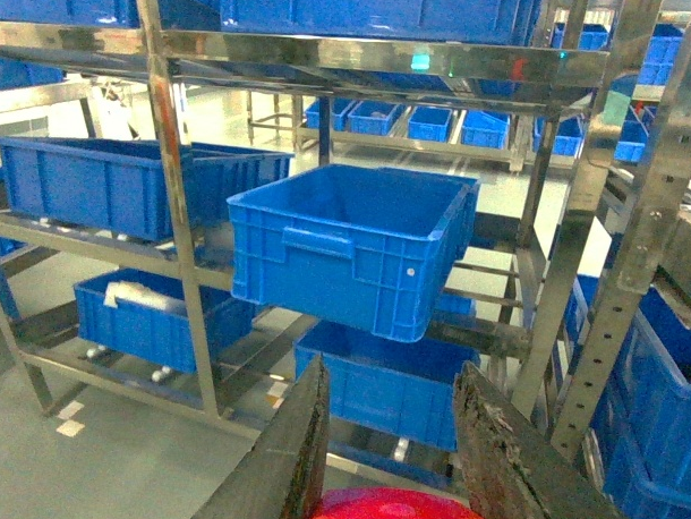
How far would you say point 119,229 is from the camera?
1000mm

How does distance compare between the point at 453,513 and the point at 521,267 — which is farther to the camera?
the point at 521,267

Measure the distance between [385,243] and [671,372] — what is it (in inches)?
18.24

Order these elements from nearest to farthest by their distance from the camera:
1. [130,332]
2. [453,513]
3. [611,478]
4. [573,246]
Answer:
[453,513] < [573,246] < [611,478] < [130,332]

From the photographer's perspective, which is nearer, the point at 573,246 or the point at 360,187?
the point at 573,246

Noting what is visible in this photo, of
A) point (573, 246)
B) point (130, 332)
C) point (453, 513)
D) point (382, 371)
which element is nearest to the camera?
point (453, 513)

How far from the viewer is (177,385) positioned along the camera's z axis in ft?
4.19

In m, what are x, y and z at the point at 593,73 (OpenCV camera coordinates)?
(0.288, -0.218, 0.529)

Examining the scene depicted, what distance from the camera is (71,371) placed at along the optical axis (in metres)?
1.23

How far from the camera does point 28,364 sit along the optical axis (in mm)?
1315

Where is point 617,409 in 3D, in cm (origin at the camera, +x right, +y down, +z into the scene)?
(51.2, 28.3, 83.8)

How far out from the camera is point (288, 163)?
154.6 cm

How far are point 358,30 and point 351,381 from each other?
73.0 cm

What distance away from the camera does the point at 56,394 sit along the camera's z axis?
1.50 meters

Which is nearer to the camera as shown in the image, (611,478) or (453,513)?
(453,513)

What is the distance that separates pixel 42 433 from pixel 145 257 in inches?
33.53

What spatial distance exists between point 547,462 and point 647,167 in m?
0.63

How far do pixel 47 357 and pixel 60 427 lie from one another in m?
0.27

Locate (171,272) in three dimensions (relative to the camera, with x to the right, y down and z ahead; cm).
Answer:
(-35.0, 2.7, 91.3)

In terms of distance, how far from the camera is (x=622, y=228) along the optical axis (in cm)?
62.3

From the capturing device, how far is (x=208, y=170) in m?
1.10

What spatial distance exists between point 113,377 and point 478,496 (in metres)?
1.31

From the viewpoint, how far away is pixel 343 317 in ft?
2.23
